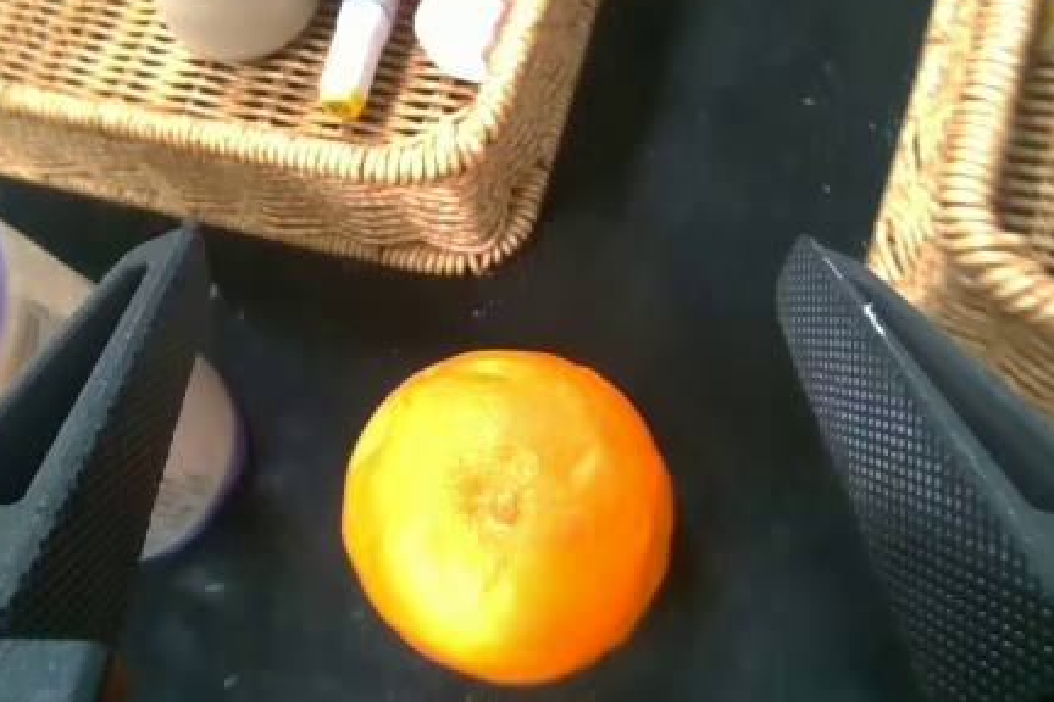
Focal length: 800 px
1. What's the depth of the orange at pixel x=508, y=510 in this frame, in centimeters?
Looks like 15.0 centimeters.
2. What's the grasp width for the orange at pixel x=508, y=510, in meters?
The orange at pixel x=508, y=510: about 0.068 meters.
